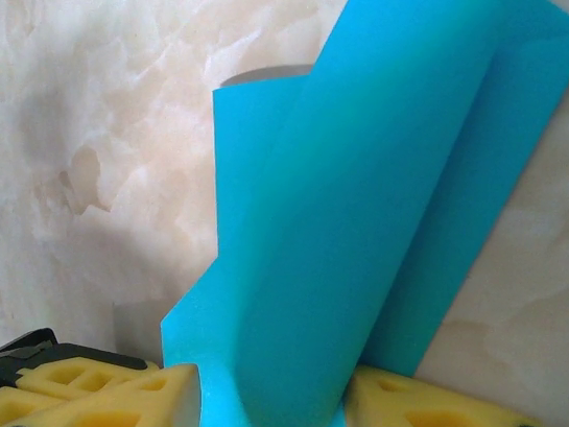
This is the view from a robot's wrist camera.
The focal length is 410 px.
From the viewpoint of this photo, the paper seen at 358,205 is 0.072 metres away.
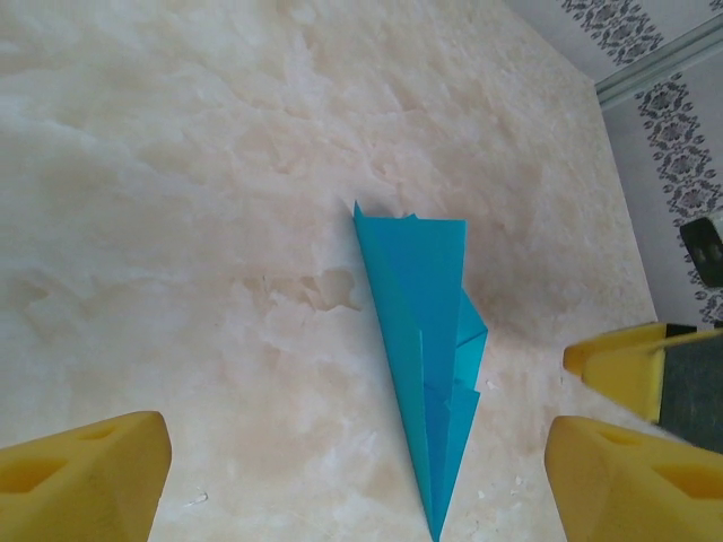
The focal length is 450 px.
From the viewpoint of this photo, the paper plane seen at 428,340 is 0.245 metres away.
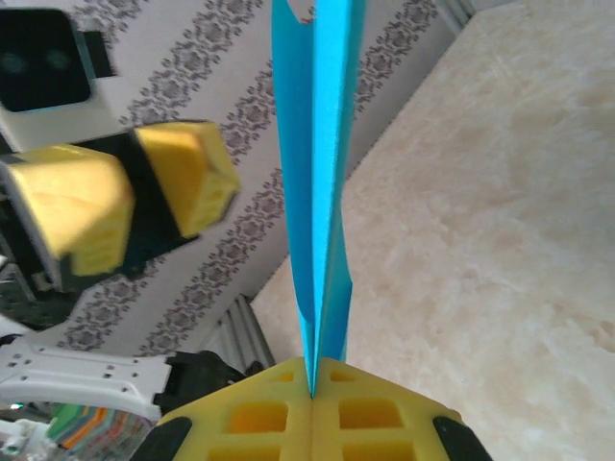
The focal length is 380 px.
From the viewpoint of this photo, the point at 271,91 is 0.692 metres away.
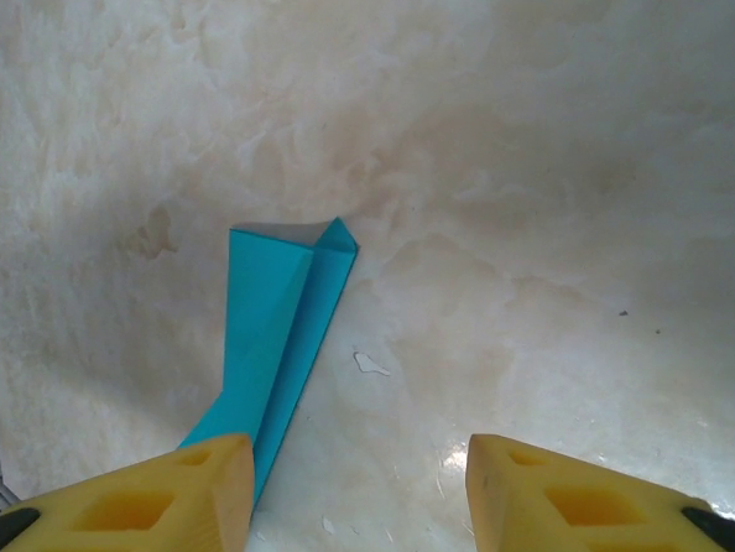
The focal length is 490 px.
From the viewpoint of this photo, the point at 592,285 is 0.123 metres away.
